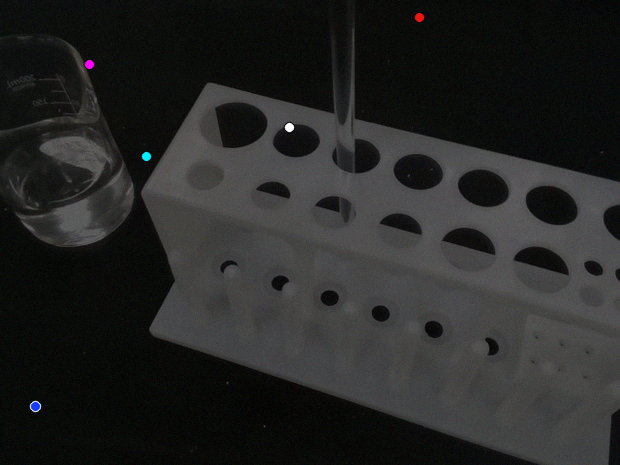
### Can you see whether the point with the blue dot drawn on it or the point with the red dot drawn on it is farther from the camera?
The point with the red dot drawn on it

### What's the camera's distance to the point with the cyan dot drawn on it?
Approximately 37.4 centimeters

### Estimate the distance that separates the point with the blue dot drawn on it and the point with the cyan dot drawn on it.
Approximately 16.0 centimeters

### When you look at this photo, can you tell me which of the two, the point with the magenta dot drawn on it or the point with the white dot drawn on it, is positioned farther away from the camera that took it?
The point with the magenta dot drawn on it

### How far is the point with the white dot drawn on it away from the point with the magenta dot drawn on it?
Approximately 21.6 centimeters

